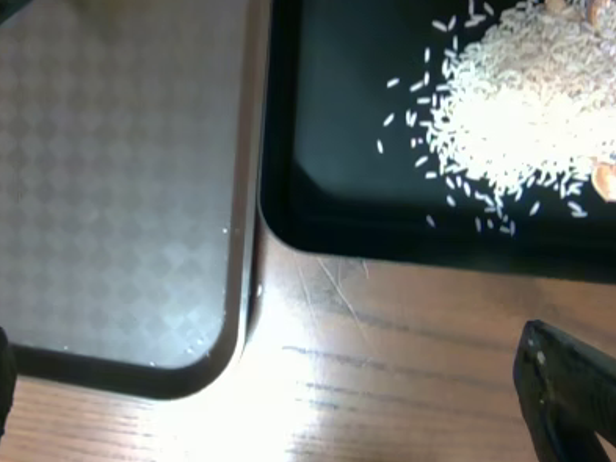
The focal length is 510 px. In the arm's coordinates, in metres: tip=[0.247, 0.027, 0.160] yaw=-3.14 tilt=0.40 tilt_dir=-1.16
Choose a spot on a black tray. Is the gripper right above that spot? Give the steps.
Black tray: pixel (337, 201)
Where the gripper would land: (307, 237)
Offset right in the image: about 0.013 m
Offset up in the image: about 0.015 m
Image right, in the arm's axes = (cos(yaw), sin(yaw)) = (cos(-3.14), sin(-3.14)) = (-1.000, -0.002)
Image up, in the arm's axes = (-sin(yaw), cos(yaw)) = (0.002, -1.000)
Move = offset right * image right + offset up * image up = 0.013 * (-1.000, -0.002) + 0.015 * (0.002, -1.000) = (-0.013, -0.015) m
Target = tip + move = (0.247, 0.027) + (-0.013, -0.015) = (0.234, 0.012) m
Distance to move = sqrt((-0.013)^2 + (-0.015)^2) = 0.01985 m
Lined up (within 0.02 m)? 0.01985 < 0.02, so yes
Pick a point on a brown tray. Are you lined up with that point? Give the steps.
Brown tray: pixel (25, 218)
Where the gripper would land: (307, 237)
Offset right in the image: about -0.164 m
Offset up in the image: about 0.001 m
Image right, in the arm's axes = (cos(yaw), sin(yaw)) = (cos(-3.14), sin(-3.14)) = (-1.000, -0.002)
Image up, in the arm's axes = (-sin(yaw), cos(yaw)) = (0.002, -1.000)
Move = offset right * image right + offset up * image up = -0.164 * (-1.000, -0.002) + 0.001 * (0.002, -1.000) = (0.164, -0.001) m
Target = tip + move = (0.247, 0.027) + (0.164, -0.001) = (0.411, 0.026) m
Distance to move = sqrt(0.164^2 + (-0.001)^2) = 0.164 m
Lined up (within 0.02 m)? 0.164 >= 0.02, so no
